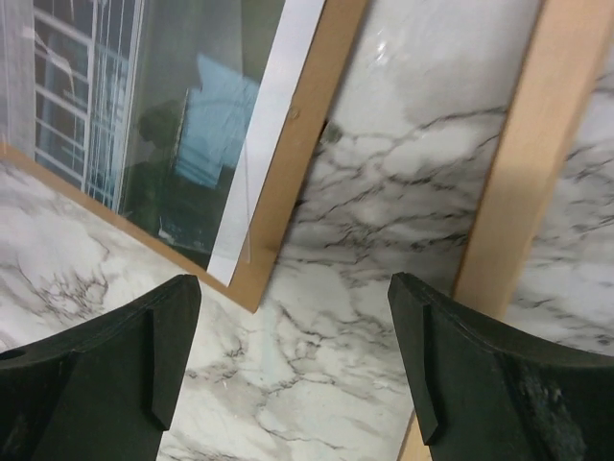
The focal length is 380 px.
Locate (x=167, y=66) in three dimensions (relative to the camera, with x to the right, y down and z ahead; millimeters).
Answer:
(-60, -70, 158)

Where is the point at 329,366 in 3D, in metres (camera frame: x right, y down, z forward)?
(0.010, 0.068, 0.192)

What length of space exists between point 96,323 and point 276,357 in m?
0.125

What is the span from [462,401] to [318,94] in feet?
0.355

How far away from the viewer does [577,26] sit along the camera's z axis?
0.103m

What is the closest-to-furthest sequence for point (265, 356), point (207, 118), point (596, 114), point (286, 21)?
point (596, 114) → point (286, 21) → point (207, 118) → point (265, 356)

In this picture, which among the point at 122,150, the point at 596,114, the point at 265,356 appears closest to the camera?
the point at 596,114

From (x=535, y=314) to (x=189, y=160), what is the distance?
15.7 centimetres

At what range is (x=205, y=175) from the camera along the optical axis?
0.172 meters

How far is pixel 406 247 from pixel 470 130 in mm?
50

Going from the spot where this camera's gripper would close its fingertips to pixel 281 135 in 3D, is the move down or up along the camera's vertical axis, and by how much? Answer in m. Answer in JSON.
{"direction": "up", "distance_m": 0.058}

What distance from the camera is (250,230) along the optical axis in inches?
6.84

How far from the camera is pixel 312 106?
0.460 ft

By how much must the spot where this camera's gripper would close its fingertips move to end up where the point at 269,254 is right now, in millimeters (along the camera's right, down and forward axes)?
(-13, -10, 26)

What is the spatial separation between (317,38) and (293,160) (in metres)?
0.045

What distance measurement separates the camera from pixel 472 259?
4.94 inches

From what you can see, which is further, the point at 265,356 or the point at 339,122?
the point at 265,356

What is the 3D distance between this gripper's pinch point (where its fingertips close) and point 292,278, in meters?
0.030

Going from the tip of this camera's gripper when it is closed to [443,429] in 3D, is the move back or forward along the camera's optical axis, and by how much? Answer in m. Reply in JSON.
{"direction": "back", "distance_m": 0.055}

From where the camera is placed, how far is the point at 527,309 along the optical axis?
0.140m

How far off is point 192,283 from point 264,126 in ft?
0.222

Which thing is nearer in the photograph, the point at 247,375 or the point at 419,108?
the point at 419,108

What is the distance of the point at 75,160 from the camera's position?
0.665ft

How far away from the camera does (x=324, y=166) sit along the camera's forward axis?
0.150 metres

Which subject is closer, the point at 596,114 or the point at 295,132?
the point at 596,114

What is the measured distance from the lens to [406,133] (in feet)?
0.436

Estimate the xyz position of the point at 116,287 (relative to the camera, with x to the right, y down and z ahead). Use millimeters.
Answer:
(-124, 35, 240)
